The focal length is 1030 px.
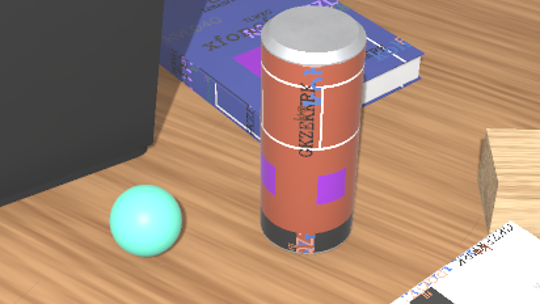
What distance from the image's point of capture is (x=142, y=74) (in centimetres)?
58.5

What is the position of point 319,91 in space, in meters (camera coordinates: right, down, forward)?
(0.024, -0.030, 0.503)

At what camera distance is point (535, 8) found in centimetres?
79.3

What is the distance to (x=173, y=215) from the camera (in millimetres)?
558

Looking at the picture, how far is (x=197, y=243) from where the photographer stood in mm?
583

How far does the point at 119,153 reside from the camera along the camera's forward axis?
0.63 metres

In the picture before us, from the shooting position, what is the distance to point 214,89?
67.8cm

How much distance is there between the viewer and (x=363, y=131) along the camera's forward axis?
26.26 inches

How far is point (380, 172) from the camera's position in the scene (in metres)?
0.63

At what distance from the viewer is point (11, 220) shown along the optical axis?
0.60 meters
